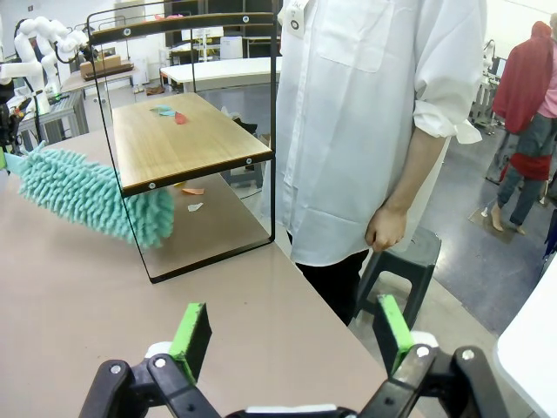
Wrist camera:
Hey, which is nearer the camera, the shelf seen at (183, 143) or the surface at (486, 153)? Should be the shelf seen at (183, 143).
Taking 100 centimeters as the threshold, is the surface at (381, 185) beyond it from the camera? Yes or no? no
